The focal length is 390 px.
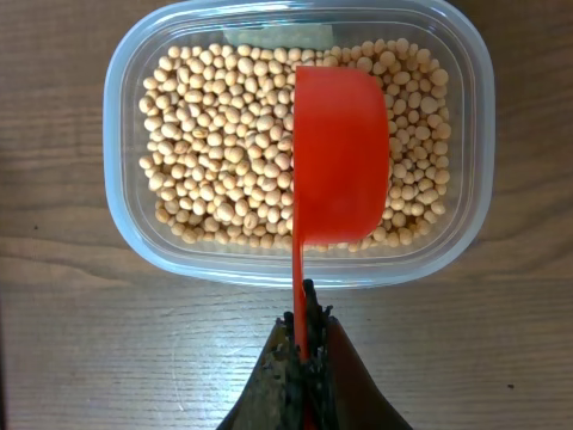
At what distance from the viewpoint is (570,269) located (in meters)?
0.21

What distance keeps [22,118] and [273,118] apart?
0.18 meters

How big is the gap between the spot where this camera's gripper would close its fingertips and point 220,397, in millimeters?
177

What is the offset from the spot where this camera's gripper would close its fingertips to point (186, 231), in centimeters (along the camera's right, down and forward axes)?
(-4.8, -2.7, 8.7)

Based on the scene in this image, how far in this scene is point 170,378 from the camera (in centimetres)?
25.0

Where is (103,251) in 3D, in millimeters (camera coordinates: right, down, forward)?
(-117, 23, 251)

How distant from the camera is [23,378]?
0.27 m

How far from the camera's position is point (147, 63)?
0.17 metres

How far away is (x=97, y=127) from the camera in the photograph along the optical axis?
0.24 m

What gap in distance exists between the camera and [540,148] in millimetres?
209

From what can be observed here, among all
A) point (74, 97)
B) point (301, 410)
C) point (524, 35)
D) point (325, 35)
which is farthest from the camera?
point (74, 97)

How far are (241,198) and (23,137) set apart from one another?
17.3 cm

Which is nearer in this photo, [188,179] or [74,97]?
[188,179]

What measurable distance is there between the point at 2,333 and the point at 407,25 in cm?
30.9

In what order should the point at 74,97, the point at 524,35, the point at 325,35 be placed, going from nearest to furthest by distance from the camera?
the point at 325,35 < the point at 524,35 < the point at 74,97

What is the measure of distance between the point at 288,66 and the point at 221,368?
0.600ft

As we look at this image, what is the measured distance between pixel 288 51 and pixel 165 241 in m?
0.10

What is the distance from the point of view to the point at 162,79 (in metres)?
0.17

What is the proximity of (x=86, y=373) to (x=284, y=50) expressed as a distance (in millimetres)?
238

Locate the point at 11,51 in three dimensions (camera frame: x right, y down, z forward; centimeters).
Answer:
(-17.7, -10.5, 25.0)

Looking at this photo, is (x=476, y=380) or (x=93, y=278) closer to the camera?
(x=476, y=380)

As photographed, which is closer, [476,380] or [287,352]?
[287,352]

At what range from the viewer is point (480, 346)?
0.22 m

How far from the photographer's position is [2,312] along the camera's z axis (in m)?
0.26

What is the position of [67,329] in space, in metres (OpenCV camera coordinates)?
(-0.145, 0.075, 0.258)

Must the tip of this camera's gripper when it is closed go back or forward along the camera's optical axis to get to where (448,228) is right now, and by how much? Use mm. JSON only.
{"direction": "forward", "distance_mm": 63}

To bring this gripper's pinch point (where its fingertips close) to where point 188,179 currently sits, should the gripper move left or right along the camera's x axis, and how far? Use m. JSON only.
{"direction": "left", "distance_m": 0.048}
